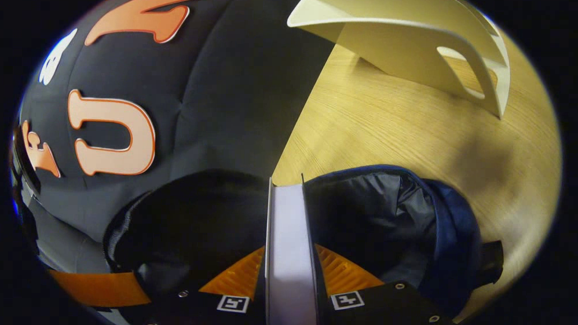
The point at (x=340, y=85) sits 0.373 m from the camera.
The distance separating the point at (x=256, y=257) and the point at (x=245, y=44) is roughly 0.434 m.
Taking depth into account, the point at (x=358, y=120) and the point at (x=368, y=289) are 0.302 m apart.
